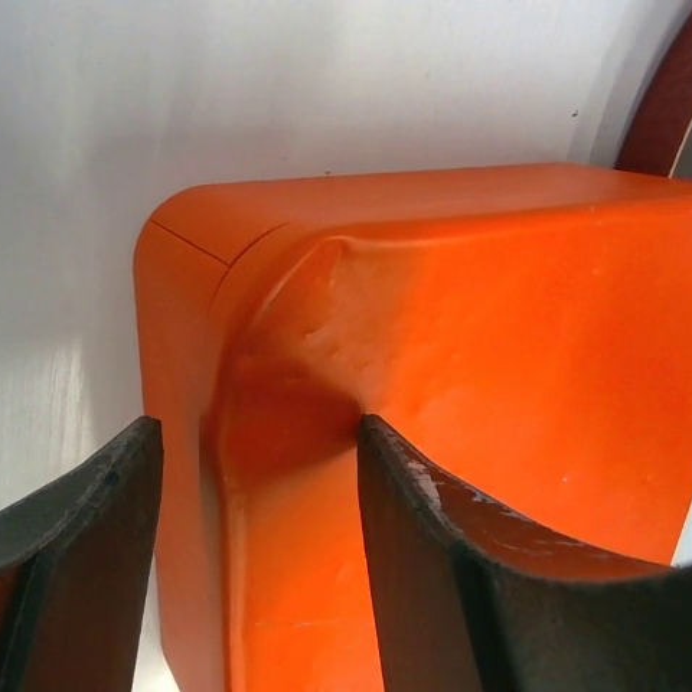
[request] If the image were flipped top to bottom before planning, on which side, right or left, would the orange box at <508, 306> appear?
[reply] right
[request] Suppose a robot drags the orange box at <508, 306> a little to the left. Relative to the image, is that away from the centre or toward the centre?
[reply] toward the centre
